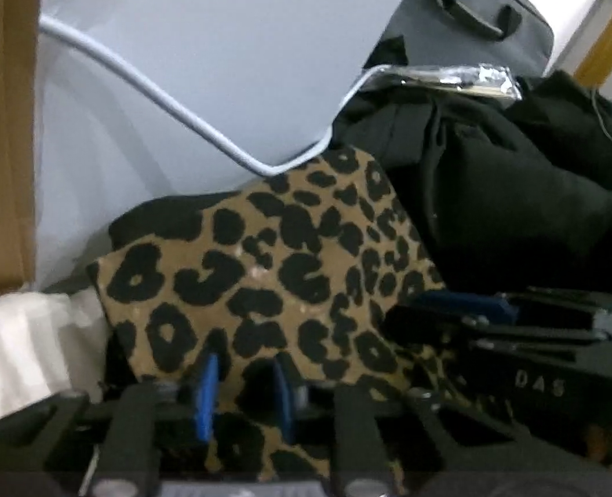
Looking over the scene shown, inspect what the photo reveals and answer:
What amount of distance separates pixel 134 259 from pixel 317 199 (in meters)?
0.10

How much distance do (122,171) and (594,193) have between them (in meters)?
0.35

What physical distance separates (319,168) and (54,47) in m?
0.15

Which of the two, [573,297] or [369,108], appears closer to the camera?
[573,297]

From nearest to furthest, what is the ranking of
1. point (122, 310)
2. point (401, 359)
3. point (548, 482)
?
point (548, 482), point (122, 310), point (401, 359)

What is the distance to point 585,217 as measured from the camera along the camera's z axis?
29.4 centimetres

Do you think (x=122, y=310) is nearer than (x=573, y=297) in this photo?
Yes

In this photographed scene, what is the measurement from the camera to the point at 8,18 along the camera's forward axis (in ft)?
0.31

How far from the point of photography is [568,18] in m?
1.66

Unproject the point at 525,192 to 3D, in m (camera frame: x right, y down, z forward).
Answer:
(0.187, -0.047, 0.327)

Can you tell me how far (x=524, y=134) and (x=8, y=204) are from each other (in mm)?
461

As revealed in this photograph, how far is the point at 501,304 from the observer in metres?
0.22

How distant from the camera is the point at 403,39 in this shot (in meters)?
0.47

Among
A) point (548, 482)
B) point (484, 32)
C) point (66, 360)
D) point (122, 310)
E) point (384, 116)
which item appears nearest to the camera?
point (548, 482)

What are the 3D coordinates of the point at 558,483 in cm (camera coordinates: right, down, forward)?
(4.5, 3.8, 5.5)

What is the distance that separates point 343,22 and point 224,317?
17.8 cm

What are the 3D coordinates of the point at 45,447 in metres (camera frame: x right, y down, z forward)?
(-0.047, 0.037, 0.062)

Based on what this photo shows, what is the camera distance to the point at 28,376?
17.0 centimetres

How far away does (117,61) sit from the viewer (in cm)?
15.9

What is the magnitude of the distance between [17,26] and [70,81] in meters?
0.05

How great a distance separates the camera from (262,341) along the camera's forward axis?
0.575 ft

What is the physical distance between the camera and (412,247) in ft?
0.90
